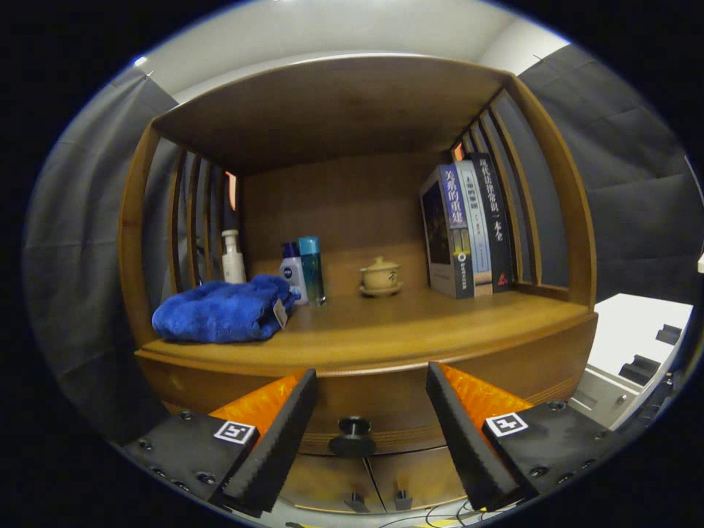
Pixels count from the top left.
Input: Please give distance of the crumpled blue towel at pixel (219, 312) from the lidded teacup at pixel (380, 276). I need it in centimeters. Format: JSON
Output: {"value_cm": 30}
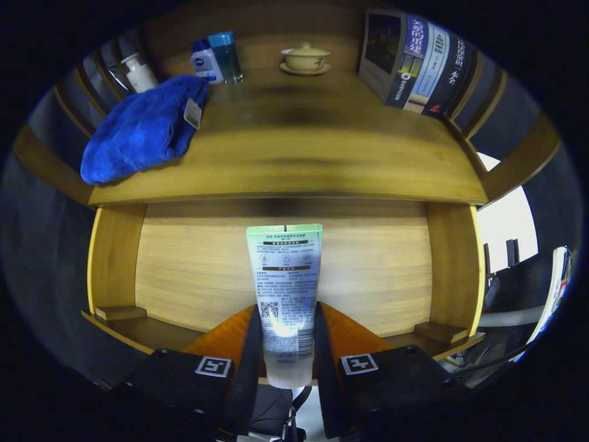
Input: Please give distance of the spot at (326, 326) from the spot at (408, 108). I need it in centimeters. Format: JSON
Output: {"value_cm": 35}
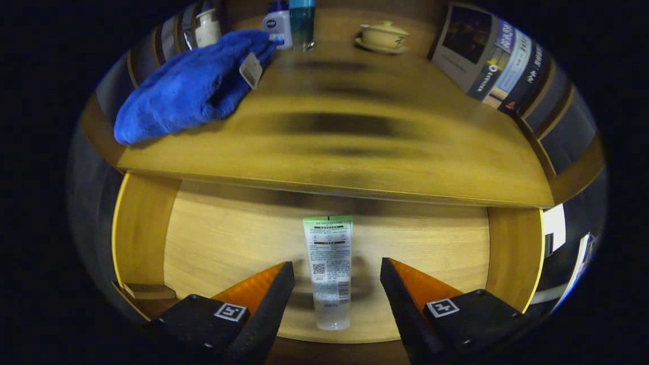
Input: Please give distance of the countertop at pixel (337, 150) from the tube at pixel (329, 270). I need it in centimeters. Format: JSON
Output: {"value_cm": 14}
